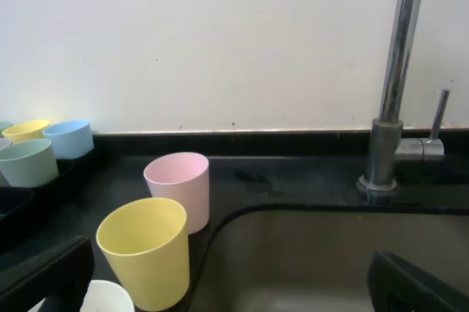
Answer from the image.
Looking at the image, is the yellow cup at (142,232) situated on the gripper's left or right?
left
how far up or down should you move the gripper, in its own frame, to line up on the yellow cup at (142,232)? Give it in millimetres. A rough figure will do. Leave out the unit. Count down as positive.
118
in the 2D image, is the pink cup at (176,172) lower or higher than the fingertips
Higher
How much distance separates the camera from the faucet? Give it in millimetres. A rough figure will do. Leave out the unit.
350
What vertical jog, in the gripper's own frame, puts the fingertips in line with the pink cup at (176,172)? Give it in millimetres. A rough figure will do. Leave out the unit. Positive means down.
108
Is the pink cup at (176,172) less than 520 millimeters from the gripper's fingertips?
Yes
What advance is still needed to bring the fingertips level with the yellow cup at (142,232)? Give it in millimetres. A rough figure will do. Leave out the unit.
138
